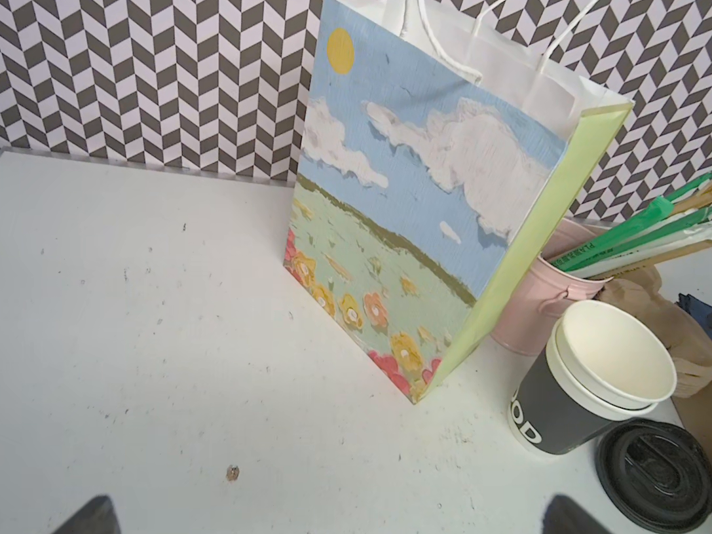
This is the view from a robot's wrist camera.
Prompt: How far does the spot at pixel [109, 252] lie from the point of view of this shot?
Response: The depth is 464 millimeters.

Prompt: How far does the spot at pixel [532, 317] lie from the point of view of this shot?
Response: The depth is 473 millimeters.

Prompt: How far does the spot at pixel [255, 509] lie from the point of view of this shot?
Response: The depth is 334 millimeters.

